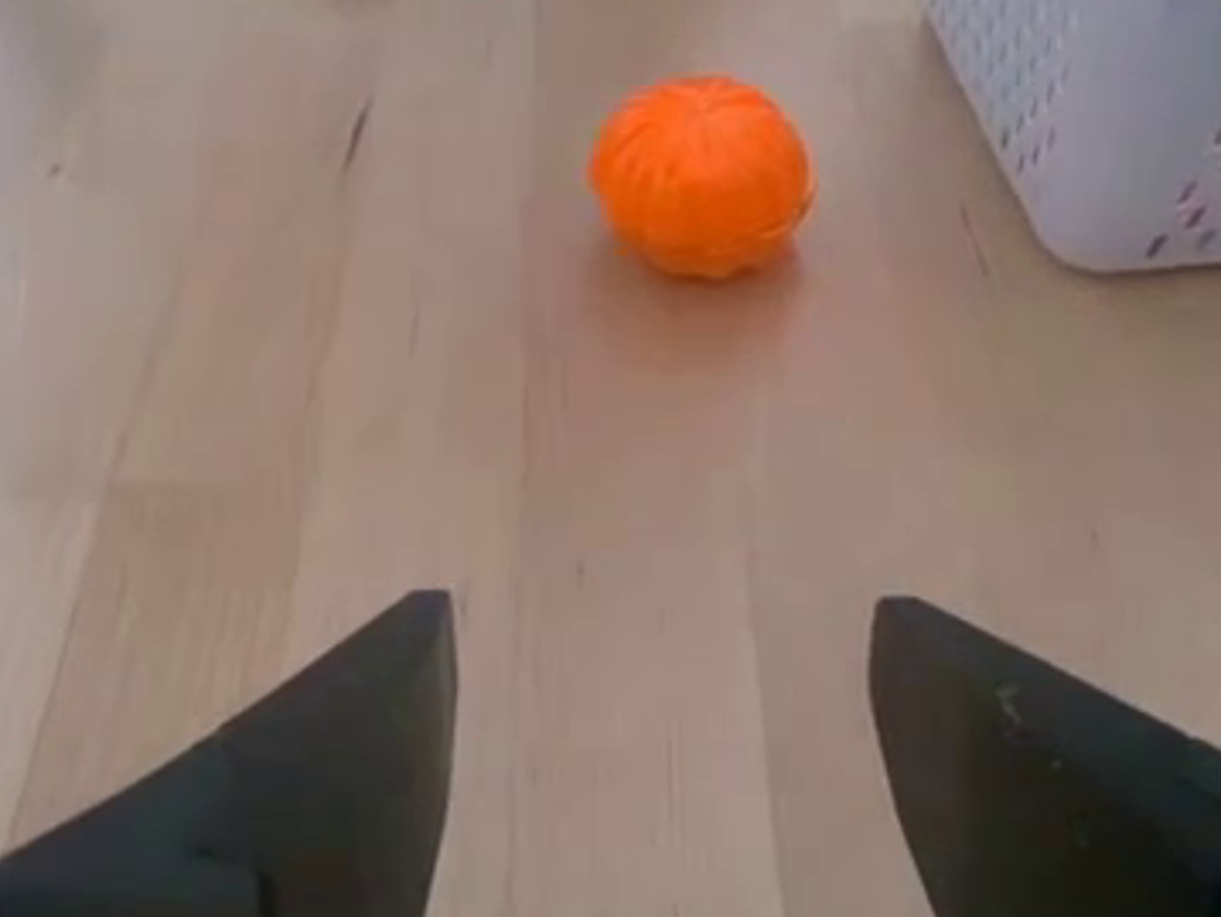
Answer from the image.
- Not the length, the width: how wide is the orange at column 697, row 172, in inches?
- 2.0 inches or so.
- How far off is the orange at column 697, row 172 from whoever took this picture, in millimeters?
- Maybe 255 millimeters.
